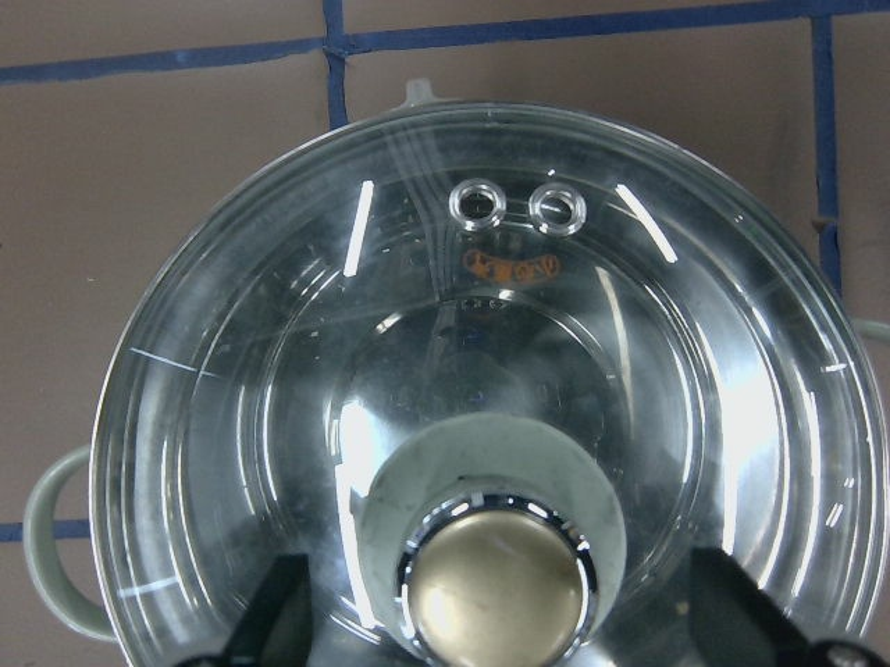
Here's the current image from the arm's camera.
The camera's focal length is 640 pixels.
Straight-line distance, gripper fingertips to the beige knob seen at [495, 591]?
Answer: 24 millimetres.
